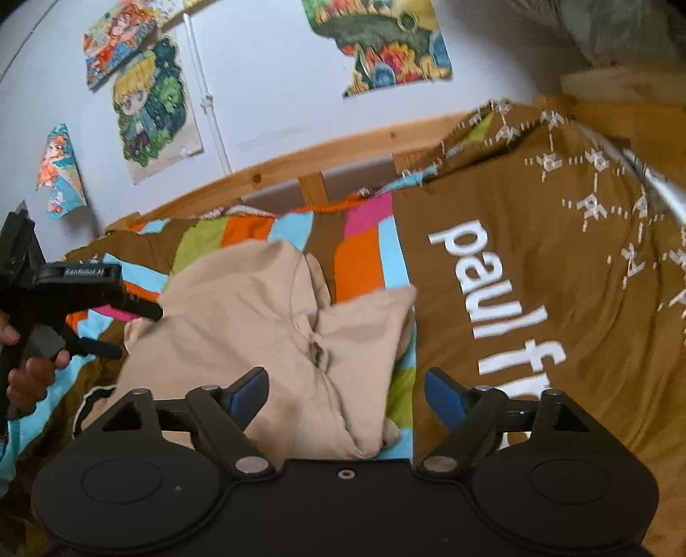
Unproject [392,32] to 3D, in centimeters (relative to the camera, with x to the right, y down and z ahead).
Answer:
(9.5, -53.7, 48.7)

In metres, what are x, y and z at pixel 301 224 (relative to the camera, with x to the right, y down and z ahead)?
(-0.081, -0.128, 0.567)

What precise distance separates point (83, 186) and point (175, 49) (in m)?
0.514

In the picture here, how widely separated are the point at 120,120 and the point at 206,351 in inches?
32.03

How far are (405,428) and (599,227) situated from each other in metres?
0.285

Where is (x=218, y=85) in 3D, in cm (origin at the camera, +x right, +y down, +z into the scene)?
(-28.8, -47.6, 57.3)

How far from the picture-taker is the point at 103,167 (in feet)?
2.227

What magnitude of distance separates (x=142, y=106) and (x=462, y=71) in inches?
30.11

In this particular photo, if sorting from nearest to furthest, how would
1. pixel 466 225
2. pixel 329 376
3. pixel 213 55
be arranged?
pixel 329 376 → pixel 466 225 → pixel 213 55

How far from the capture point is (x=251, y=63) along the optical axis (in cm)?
54.7

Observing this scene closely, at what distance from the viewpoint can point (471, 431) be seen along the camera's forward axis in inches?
2.68

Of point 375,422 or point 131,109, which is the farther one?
point 131,109

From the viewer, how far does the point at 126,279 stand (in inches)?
18.44

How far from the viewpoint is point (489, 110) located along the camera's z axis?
451 mm

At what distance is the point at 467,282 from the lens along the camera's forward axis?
0.331 meters

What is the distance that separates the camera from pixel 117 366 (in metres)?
0.363

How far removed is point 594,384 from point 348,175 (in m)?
0.548

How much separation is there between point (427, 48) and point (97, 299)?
2.269 feet

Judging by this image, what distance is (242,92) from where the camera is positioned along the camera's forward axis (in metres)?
0.581

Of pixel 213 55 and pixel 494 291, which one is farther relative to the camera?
pixel 213 55

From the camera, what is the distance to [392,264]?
0.383 metres

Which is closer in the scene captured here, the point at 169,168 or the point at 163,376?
the point at 163,376

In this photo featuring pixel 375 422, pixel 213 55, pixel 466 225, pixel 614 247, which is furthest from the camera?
pixel 213 55
